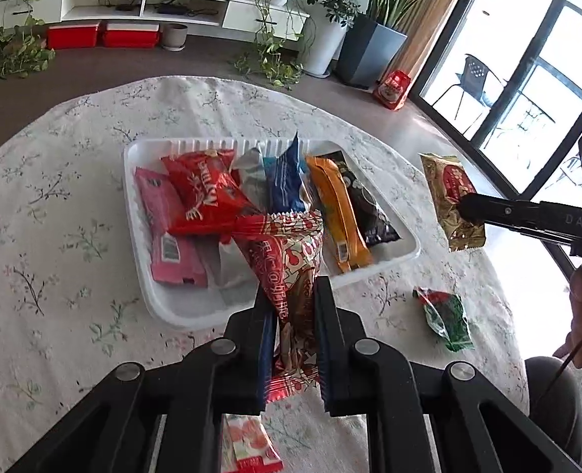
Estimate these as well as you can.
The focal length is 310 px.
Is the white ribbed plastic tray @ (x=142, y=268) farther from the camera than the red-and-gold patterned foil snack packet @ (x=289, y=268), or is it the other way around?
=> The more distant is the white ribbed plastic tray.
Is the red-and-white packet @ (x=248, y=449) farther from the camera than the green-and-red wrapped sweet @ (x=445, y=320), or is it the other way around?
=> The more distant is the green-and-red wrapped sweet.
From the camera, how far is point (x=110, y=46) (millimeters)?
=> Somewhere near 1373 millimeters.
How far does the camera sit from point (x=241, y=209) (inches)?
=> I'd say 9.8 inches.
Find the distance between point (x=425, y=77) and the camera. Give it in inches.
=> It's 89.9 inches away.
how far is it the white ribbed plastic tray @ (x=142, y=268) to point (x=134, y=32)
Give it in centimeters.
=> 186.3 centimeters or so.
